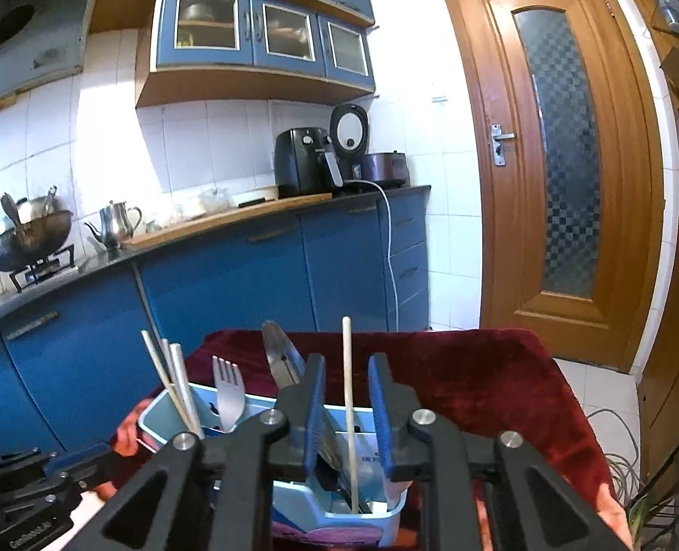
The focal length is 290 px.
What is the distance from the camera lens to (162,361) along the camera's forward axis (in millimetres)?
578

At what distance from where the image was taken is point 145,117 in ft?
2.72

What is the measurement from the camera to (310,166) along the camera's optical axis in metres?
1.06

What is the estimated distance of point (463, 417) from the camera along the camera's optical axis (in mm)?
265

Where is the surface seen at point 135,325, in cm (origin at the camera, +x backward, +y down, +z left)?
(-52.5, 10.4, 45.1)

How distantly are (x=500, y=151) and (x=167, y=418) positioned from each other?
1329 mm

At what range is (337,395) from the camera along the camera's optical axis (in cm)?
35.3

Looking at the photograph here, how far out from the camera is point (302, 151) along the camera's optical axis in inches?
40.91

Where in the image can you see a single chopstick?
(347, 386)

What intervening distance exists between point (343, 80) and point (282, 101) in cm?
32.8

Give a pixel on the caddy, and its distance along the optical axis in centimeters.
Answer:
(344,515), 12.9 centimeters

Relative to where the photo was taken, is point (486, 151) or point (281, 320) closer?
point (281, 320)

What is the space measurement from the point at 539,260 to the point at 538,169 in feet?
1.28

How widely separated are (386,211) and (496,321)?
2.483 ft

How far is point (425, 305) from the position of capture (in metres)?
1.50

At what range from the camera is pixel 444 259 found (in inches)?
55.28

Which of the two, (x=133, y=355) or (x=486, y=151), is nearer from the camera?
(x=133, y=355)

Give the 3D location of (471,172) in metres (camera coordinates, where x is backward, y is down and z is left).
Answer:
(-1.168, -0.470, -0.591)
